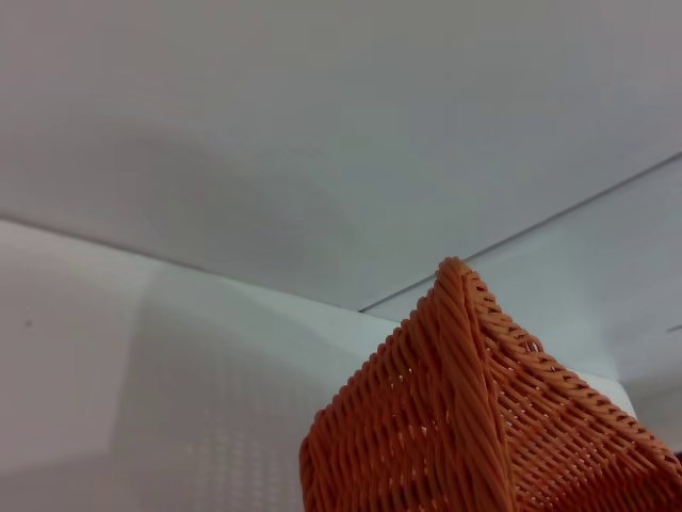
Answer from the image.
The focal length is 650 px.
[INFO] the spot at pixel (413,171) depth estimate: 33.7 centimeters
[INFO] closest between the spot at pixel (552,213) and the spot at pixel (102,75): the spot at pixel (102,75)
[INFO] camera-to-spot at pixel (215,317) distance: 40.5 centimeters
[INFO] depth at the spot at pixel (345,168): 32.2 centimeters
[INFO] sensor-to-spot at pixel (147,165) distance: 30.1 centimeters
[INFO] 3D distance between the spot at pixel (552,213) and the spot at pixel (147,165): 24.8 centimeters
